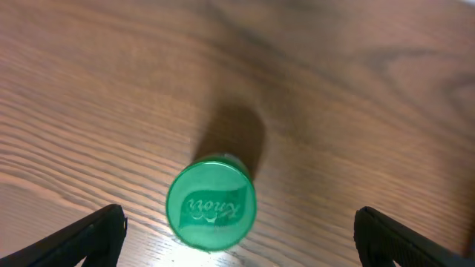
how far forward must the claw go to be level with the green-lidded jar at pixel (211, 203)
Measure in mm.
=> ~64 mm.
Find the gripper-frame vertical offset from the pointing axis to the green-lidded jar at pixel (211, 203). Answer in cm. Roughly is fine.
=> Down by 5 cm.
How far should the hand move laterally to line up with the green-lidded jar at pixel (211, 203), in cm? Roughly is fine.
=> Left by 2 cm.
